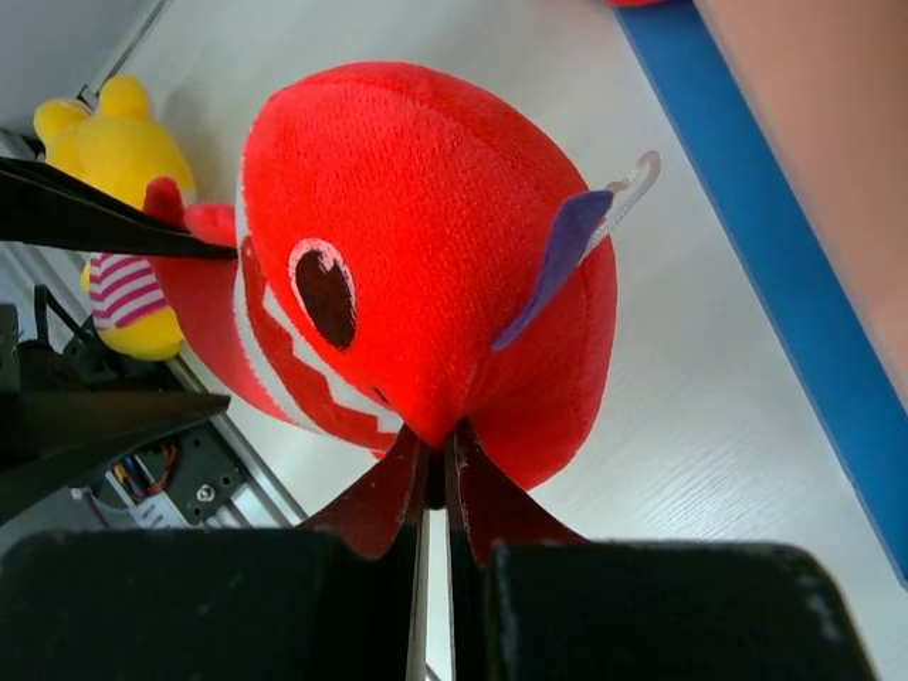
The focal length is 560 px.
Query: If a pan meant to centre the yellow toy at 115,149 went the right way but far too far, which edge of the view would the yellow toy at 115,149 drift toward, right or left?
Result: right
Query: Would a student be correct in claiming the camera is closer to the red toy at 420,277 than to the yellow toy at 115,149?
Result: yes
Query: If a robot cleared objects in order of distance from the camera, farthest first, would the red toy at 420,277 be cleared before the yellow toy at 115,149?
Result: no
Query: Which way would a fan aimed from the red toy at 420,277 at the yellow toy at 115,149 push the air, left or right as seen by the camera?
Result: left
